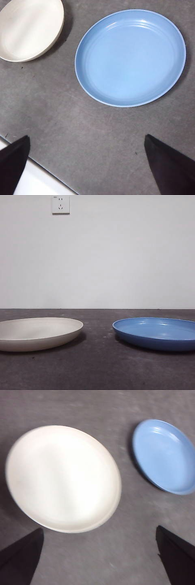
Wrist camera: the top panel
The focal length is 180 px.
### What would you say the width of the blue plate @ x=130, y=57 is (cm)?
19.9

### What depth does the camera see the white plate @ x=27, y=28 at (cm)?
45.7

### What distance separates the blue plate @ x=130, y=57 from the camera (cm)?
35.7

